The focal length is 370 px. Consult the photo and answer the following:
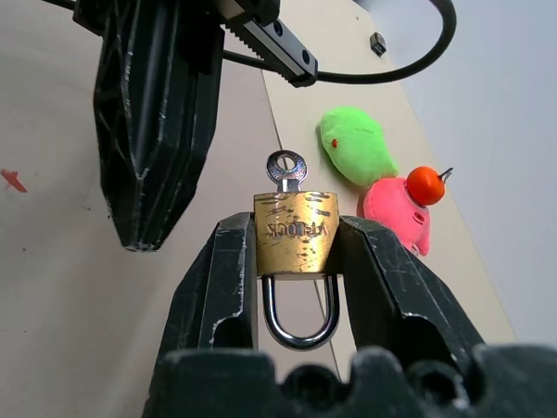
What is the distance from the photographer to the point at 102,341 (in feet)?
0.607

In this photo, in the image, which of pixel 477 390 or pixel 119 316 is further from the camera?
pixel 119 316

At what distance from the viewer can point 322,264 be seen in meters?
0.098

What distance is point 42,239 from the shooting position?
0.187 meters

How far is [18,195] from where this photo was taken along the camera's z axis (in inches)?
7.45

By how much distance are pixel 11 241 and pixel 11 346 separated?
0.051 meters

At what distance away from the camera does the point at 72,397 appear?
0.547 feet

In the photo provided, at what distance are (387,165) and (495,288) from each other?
0.280 m

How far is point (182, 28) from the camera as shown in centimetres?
10.3

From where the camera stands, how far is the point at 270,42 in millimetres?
133

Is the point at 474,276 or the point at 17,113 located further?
the point at 474,276

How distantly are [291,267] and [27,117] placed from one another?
202 millimetres

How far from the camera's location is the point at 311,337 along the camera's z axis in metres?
0.095

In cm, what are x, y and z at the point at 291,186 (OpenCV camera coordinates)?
(0.4, -0.7, 11.0)

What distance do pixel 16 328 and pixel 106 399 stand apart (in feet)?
0.178

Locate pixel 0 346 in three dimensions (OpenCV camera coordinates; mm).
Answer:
(-123, 61, 157)

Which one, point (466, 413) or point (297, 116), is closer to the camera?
point (466, 413)

